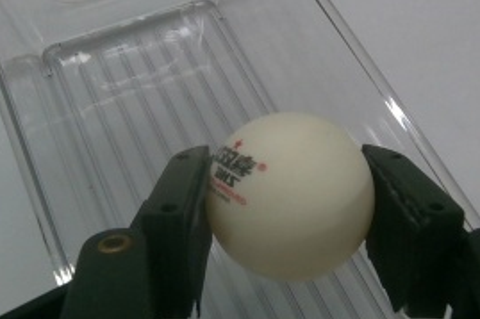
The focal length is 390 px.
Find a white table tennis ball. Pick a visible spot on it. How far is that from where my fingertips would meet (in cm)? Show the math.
Where the fingertips would meet: at (281, 179), depth ≈ 11.4 cm
White table tennis ball: at (291, 184), depth ≈ 8.1 cm
Ahead = object depth − fingertip depth = 8.1 − 11.4 = -3.3 cm
Right of the fingertips ≈ -0.1 cm
Down from the fingertips ≈ -0.1 cm
Distance = √(ahead² + right² + down²) = √((-3.3)² + (-0.1)² + (-0.1)²) = 3.3 cm
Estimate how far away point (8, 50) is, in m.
0.180
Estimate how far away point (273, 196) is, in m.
0.081
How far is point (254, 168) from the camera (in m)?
0.084
